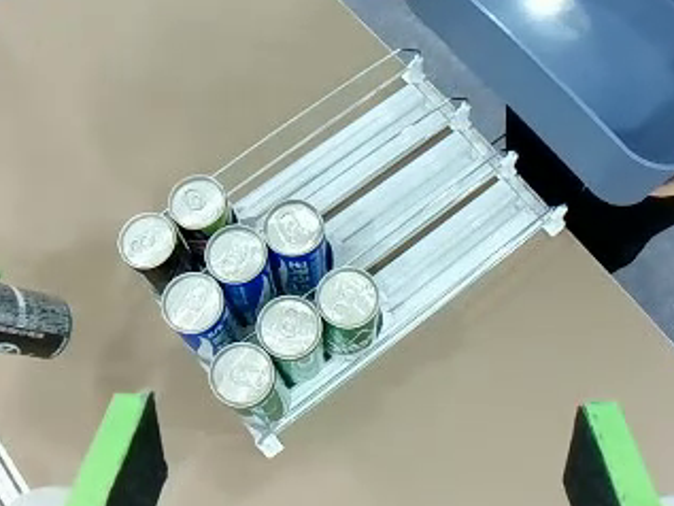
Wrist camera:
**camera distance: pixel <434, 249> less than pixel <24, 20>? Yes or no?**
yes

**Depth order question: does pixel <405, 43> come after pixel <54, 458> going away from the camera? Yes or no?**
yes

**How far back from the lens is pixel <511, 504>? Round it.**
Along the camera's viewing axis, pixel <511, 504> is 68 centimetres out.

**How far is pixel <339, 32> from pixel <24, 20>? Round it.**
Between pixel <339, 32> and pixel <24, 20>, the distance is 40 centimetres.

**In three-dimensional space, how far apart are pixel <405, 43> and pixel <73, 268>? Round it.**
A straight line from pixel <405, 43> to pixel <73, 268> would be 132 centimetres long.

